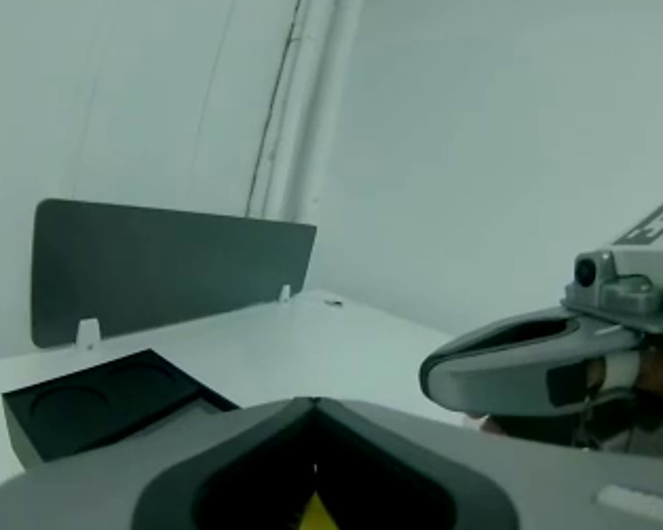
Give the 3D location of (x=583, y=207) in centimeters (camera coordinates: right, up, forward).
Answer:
(80.2, 16.8, 86.1)

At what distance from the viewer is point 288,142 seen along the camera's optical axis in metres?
0.855

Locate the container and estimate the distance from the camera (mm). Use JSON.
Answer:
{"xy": [100, 404], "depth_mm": 272}

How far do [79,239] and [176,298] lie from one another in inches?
9.72

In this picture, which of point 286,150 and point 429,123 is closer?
point 286,150

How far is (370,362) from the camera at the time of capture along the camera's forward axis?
72.1cm

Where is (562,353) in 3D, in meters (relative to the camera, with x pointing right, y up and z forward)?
(0.099, -0.039, 0.120)

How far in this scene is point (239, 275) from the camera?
30.07 inches

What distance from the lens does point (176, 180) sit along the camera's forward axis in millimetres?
657

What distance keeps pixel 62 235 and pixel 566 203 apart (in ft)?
4.116

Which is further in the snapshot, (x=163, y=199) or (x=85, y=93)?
(x=163, y=199)

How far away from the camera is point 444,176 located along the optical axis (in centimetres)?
102.5

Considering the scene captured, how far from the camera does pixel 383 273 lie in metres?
1.135

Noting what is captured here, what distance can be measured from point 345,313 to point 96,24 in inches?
38.26

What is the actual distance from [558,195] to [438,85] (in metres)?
0.548

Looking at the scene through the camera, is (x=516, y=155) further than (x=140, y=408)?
Yes

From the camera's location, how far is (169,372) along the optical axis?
0.365 meters

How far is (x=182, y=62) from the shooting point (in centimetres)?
56.9
